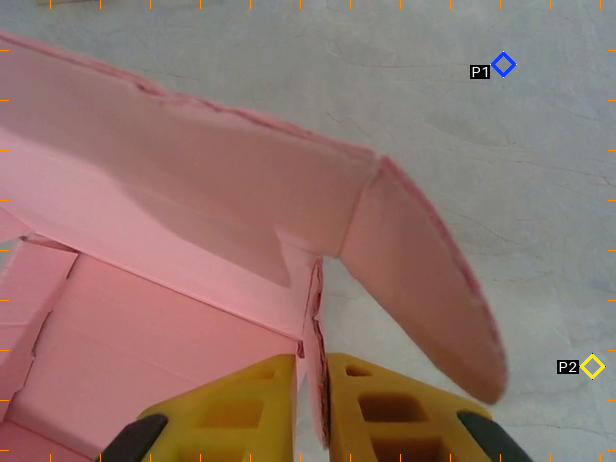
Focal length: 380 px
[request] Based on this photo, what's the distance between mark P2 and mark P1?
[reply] 180 millimetres
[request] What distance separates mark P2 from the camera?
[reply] 197 millimetres
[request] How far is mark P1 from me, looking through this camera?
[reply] 232 millimetres
